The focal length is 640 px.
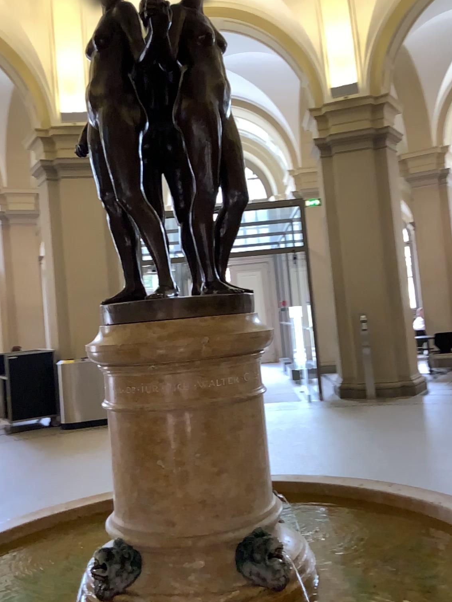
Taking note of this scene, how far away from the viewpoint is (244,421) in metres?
1.68

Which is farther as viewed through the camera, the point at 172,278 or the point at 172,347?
the point at 172,278

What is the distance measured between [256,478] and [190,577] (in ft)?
0.96

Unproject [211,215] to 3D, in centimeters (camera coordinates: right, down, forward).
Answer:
(-4, -24, 174)

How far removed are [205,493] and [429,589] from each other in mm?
706

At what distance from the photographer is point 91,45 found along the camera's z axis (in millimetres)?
1715

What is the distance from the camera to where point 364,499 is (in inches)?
95.5

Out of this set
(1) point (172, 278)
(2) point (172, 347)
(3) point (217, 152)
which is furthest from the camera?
(1) point (172, 278)

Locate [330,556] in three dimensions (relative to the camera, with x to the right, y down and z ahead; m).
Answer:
(0.33, 0.81, 2.05)

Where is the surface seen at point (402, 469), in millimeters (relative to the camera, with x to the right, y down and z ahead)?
(711, 678, 2596)

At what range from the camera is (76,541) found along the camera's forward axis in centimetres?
239

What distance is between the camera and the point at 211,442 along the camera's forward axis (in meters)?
1.63

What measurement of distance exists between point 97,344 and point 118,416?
0.64 ft

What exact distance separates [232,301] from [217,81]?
613 mm

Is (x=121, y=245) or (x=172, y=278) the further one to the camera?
(x=172, y=278)

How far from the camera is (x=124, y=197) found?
5.55 ft

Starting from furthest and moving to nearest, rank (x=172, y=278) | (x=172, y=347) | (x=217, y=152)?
(x=172, y=278) > (x=217, y=152) > (x=172, y=347)

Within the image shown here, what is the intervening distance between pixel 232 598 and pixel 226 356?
0.58 m

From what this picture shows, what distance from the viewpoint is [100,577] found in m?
1.62

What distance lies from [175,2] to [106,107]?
385 mm

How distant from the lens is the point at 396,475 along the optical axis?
2480mm

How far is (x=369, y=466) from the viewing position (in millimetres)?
2699

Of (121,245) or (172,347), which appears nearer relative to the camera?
(172,347)
